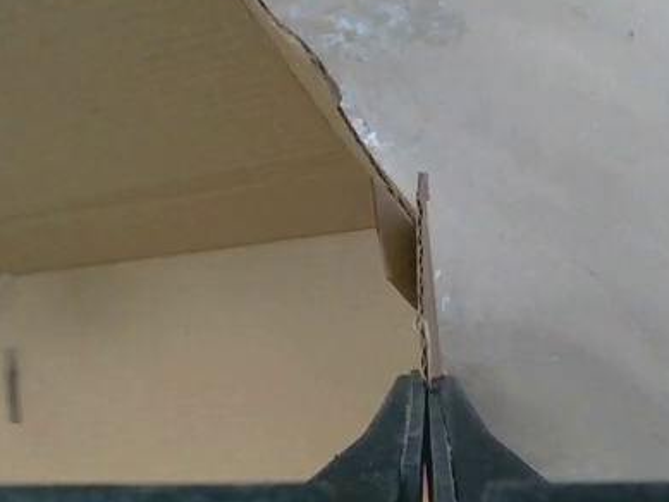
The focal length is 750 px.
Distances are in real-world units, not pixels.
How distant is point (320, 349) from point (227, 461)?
52 millimetres

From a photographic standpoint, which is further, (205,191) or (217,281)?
(217,281)

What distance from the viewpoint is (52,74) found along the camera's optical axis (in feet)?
0.686

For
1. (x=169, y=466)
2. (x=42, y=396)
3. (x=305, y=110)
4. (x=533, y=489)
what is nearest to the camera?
(x=533, y=489)

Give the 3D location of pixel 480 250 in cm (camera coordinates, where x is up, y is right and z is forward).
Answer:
(0.0, 6.3, 31.4)

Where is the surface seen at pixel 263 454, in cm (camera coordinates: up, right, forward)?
(-7.3, -2.4, 27.6)

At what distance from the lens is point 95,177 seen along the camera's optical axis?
259 millimetres

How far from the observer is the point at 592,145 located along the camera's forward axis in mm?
315

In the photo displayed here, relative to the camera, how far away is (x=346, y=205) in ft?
0.872

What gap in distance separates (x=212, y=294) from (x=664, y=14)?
238 mm

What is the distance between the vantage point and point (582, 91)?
326 mm

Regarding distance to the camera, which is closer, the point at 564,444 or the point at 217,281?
the point at 564,444

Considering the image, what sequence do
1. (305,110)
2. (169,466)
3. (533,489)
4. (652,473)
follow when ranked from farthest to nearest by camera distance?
(169,466) > (652,473) > (305,110) > (533,489)

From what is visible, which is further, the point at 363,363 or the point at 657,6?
the point at 657,6

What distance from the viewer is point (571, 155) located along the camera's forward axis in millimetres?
317

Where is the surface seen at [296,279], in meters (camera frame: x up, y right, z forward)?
(-0.011, -0.013, 0.286)

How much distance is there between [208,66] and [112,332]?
0.144m

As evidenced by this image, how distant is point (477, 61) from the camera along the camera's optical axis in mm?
350

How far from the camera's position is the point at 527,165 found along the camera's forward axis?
1.055 ft

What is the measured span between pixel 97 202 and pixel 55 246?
44 mm

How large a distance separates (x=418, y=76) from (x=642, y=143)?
4.37 inches

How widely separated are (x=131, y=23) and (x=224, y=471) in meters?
0.162

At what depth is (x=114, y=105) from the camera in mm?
220
